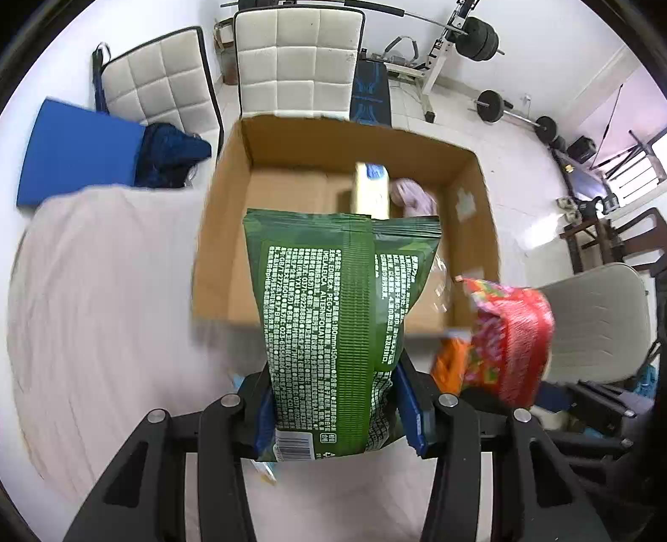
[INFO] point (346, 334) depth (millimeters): 84
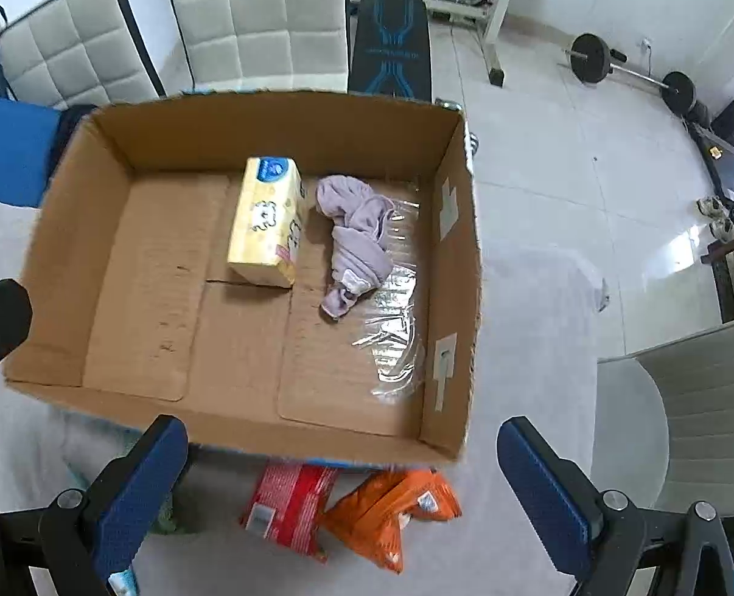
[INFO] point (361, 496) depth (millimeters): 261
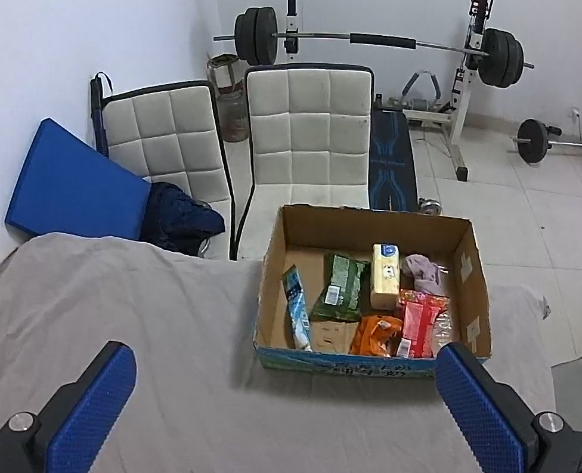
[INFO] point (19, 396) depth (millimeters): 467
